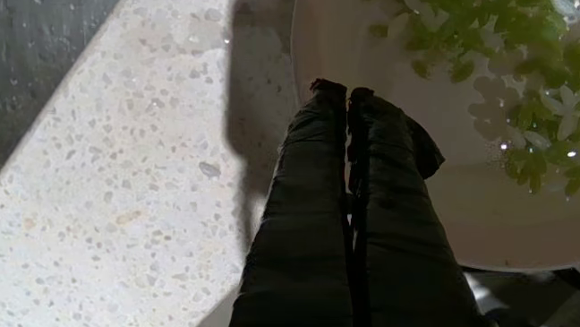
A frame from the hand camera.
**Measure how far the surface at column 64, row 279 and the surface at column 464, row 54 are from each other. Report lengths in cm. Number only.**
17.8

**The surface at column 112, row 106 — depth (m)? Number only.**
0.211

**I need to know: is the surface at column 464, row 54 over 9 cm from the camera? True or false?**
True

